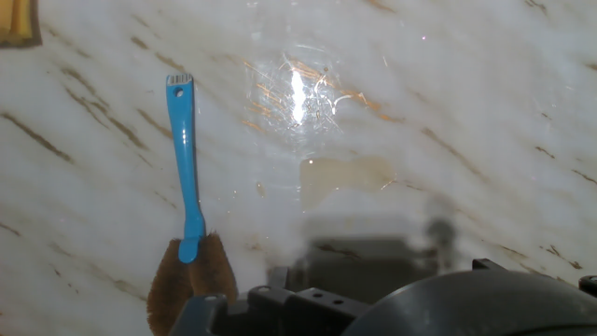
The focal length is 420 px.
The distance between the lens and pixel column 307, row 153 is 42.6 centimetres.
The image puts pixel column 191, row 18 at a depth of 42.3 centimetres.
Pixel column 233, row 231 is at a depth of 42.7 centimetres.
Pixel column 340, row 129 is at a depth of 42.5 centimetres.
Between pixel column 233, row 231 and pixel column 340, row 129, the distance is 15.0 centimetres.
